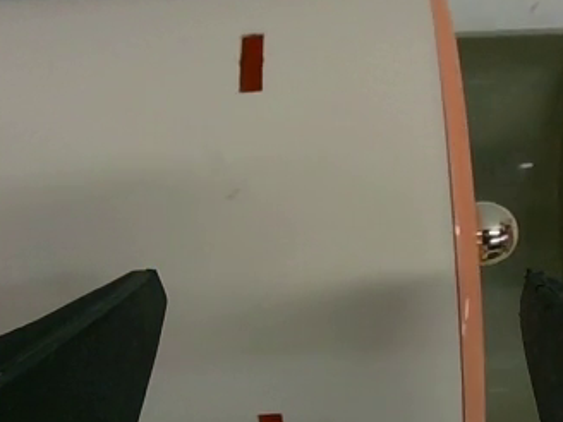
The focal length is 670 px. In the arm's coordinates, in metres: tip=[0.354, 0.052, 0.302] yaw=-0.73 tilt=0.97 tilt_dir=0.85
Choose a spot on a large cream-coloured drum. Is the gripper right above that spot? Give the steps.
Large cream-coloured drum: pixel (258, 143)
Spot straight below the gripper: (342, 285)
Gap right in the picture ≈ -0.024 m
Gap up in the picture ≈ 0.040 m
Picture right, in the arm's axes = (cos(yaw), sin(yaw)) = (cos(-0.73), sin(-0.73)) = (0.745, -0.667)
Picture up, in the arm's axes = (-sin(yaw), cos(yaw)) = (0.667, 0.745)
Move = gap right × picture right + gap up × picture up = -0.024 × (0.745, -0.667) + 0.040 × (0.667, 0.745) = (0.009, 0.046) m
New position = tip + move = (0.354, 0.052) + (0.009, 0.046) = (0.363, 0.098) m
Distance to move = √(0.009² + 0.046²) = 0.047 m
Lined up (within 0.02 m)? 0.047 ≥ 0.02, so no
